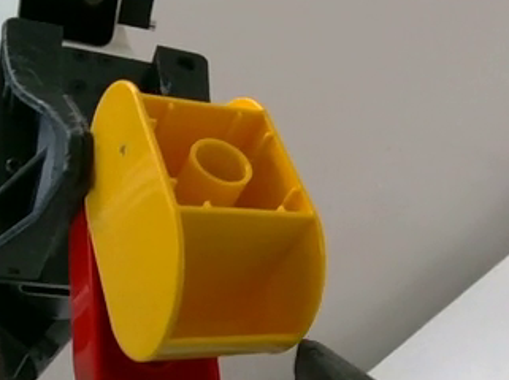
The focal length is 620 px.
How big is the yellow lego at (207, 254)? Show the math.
True span ≈ 5.2 cm
Opposite edges: (197, 101), (214, 356)
Apparent span = sqrt((214 - 197)^2 + (356 - 101)^2) = 256 px
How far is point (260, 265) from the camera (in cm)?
11.7
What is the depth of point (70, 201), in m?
0.15
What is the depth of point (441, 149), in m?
0.71
